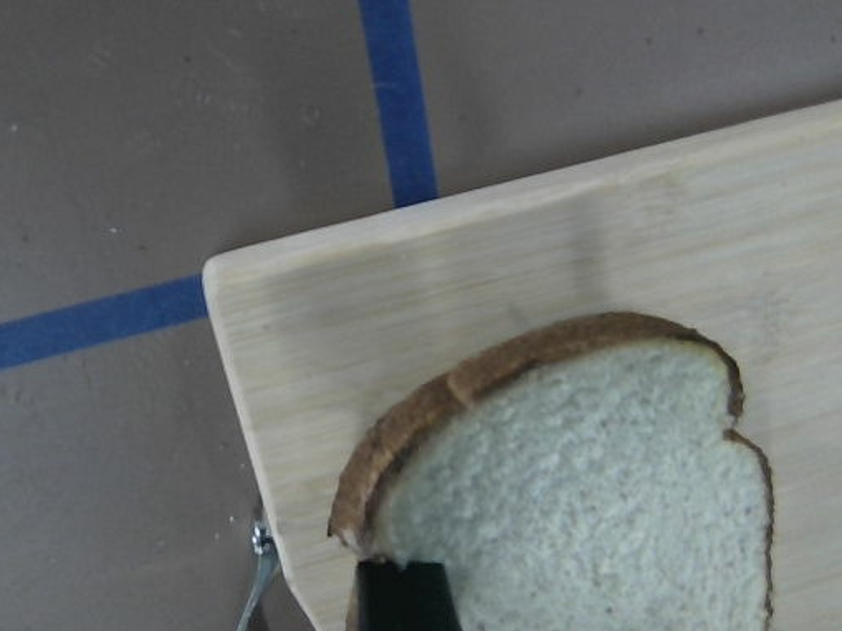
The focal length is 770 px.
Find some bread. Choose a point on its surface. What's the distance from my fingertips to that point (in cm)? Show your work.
Where the fingertips would meet: pixel (399, 608), depth: about 16.0 cm
Bread: pixel (583, 487), depth: about 16.5 cm
Ahead = object depth - fingertip depth = 16.5 - 16.0 = 0.5 cm
Right of the fingertips: about 4.0 cm
Down from the fingertips: about -2.4 cm
Total distance = sqrt(ahead^2 + right^2 + down^2) = sqrt(0.5^2 + 4.0^2 + (-2.4)^2) = 4.7 cm
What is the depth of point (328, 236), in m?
0.155
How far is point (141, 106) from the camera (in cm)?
15.0
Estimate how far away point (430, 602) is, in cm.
13.8
